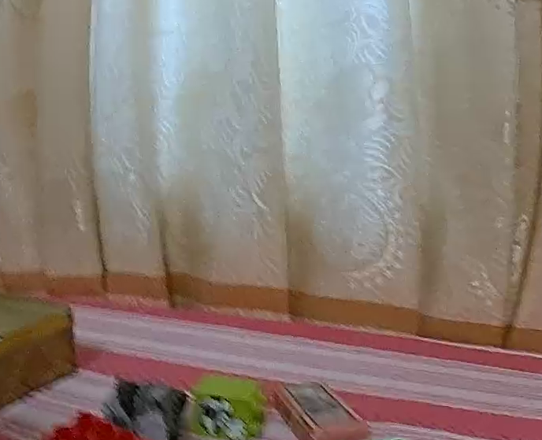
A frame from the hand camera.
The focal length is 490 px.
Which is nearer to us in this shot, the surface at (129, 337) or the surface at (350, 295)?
Closer: the surface at (129, 337)
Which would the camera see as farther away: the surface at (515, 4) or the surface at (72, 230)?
I think the surface at (72, 230).
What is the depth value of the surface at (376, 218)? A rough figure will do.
Its depth is about 533 mm.
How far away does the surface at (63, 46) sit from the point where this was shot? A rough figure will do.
Depth: 574 mm.
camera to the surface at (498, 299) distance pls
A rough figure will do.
Close to 515 mm.
